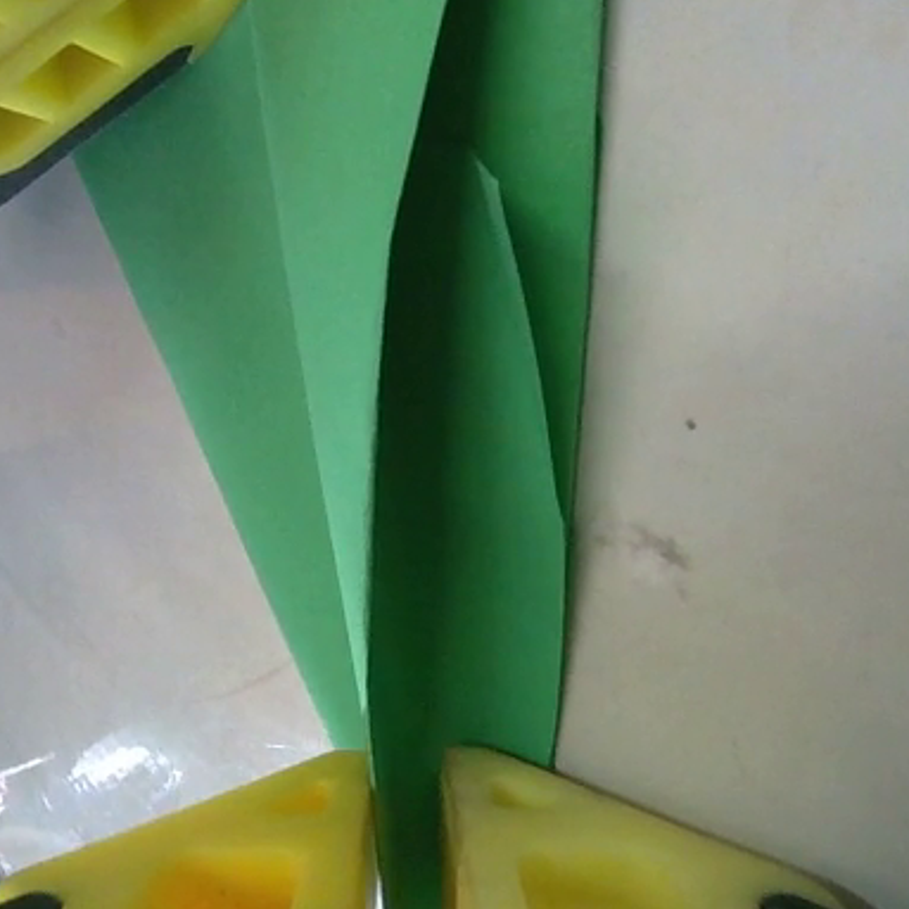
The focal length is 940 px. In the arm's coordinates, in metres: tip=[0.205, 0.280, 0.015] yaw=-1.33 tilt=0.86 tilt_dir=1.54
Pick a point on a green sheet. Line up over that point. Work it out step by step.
Green sheet: at (411, 46)
Where the gripper would land: (412, 796)
Offset right in the picture: about 0.001 m
Offset up in the picture: about 0.070 m
Picture right, in the arm's axes = (cos(yaw), sin(yaw)) = (cos(-1.33), sin(-1.33)) = (0.238, -0.971)
Picture up, in the arm's axes = (-sin(yaw), cos(yaw)) = (0.971, 0.238)
Move = offset right * picture right + offset up * picture up = 0.001 * (0.238, -0.971) + 0.070 * (0.971, 0.238) = (0.068, 0.016) m
Target = tip + move = (0.205, 0.280) + (0.068, 0.016) = (0.273, 0.296) m
Distance to move = sqrt(0.068^2 + 0.016^2) = 0.070 m
Lined up to begin with (within 0.02 m)? 0.070 >= 0.02, so no
